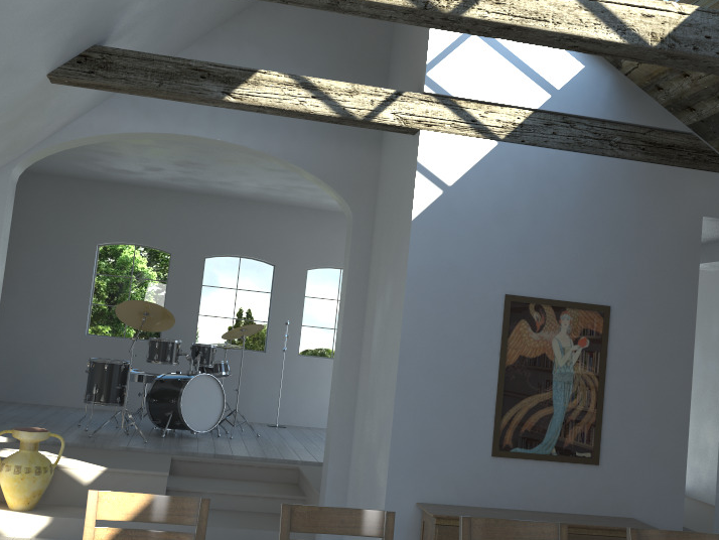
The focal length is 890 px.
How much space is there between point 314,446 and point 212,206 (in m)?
3.80

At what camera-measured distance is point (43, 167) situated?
11016 mm

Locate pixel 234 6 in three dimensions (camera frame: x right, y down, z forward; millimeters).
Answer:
(-939, -1973, 6663)

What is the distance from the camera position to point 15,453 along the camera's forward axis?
6.81 metres

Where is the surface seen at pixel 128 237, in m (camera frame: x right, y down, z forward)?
(-3.03, -0.43, 11.69)

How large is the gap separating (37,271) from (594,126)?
7927 mm

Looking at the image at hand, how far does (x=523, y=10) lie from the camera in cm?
388

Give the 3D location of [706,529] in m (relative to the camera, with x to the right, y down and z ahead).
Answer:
(2.78, 2.08, 7.21)

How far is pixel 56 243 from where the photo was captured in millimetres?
11512

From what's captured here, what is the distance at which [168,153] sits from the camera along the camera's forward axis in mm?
9320

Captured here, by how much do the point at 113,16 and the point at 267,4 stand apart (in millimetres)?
1950

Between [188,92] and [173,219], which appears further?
[173,219]

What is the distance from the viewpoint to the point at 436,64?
5853 mm

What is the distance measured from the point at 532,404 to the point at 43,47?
369 cm

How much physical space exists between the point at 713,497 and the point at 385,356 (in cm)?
445

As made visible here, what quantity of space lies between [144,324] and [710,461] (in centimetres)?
588

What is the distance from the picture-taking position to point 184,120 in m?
6.79

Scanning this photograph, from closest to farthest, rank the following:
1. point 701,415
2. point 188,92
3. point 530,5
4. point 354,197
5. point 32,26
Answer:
point 530,5
point 32,26
point 188,92
point 354,197
point 701,415

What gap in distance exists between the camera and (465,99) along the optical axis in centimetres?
591

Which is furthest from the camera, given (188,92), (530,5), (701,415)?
(701,415)

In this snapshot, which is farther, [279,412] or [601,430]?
[279,412]

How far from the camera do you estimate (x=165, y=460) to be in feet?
25.9

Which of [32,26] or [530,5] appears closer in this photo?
[530,5]
